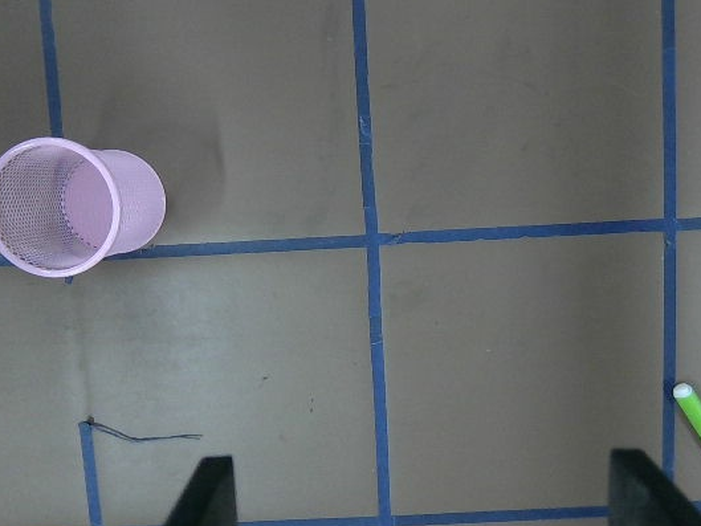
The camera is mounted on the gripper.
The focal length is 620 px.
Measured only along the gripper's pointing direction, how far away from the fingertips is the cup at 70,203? 33.9 cm
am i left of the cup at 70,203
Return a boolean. False
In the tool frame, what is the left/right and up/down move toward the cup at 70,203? 25.4 cm left, 5.3 cm up
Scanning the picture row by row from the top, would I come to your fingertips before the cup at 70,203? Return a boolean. False
